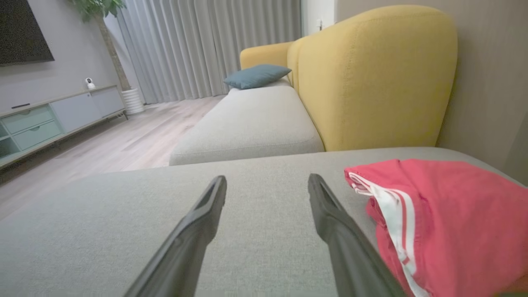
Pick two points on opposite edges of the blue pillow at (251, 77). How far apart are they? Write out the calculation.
Actual size ≈ 52.7 cm
Opposite edges: (229, 85), (286, 67)
Apparent size = √((286 − 229)² + (85 − 67)²) = 60 px
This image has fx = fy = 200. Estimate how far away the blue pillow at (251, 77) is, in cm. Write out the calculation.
Distance = focal length × actual size ÷ apparent size = 200 × 52.7 ÷ 60 = 175.7 cm
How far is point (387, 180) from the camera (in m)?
0.257
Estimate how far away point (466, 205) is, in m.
0.203
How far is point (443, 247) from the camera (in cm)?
17.9
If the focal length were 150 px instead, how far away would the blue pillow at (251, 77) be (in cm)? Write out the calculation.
Distance = focal length × actual size ÷ apparent size = 150 × 52.7 ÷ 60 = 131.8 cm
